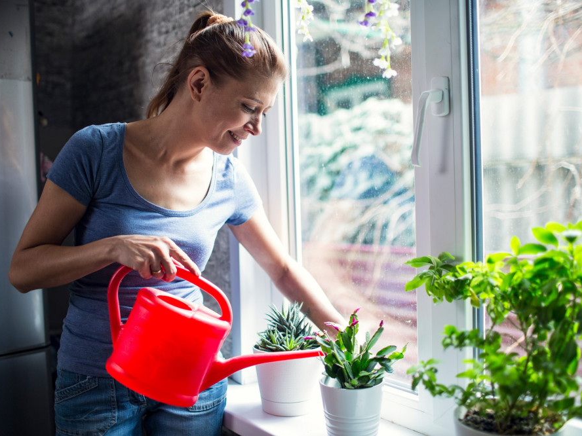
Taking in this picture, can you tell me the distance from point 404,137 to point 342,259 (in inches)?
15.0

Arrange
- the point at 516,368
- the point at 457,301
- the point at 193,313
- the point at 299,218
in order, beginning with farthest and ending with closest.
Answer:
the point at 299,218, the point at 457,301, the point at 193,313, the point at 516,368

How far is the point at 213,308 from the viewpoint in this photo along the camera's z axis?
1.55m

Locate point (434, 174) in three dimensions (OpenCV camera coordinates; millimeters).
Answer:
(301, -91, 1058)

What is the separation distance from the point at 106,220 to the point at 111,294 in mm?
220

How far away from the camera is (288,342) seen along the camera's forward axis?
117 centimetres

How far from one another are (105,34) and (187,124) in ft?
3.99

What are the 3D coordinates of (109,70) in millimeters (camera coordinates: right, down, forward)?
(-743, -606, 2088)

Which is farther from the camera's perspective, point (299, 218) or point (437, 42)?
point (299, 218)

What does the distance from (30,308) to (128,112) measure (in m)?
0.87

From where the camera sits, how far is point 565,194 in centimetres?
91

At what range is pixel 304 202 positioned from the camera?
1.48 m

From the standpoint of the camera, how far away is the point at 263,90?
1.10m

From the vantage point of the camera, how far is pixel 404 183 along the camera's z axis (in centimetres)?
118

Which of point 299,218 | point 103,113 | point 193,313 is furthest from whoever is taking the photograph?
point 103,113

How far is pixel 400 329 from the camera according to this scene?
3.98 ft

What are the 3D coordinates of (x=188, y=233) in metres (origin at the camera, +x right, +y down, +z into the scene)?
(-0.23, 0.04, 1.16)

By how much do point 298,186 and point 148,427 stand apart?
0.75 m

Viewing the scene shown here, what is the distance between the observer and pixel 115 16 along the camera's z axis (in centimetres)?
202

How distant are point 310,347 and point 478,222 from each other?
1.50 feet

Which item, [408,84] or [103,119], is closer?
[408,84]

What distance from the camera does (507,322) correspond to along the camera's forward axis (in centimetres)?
100
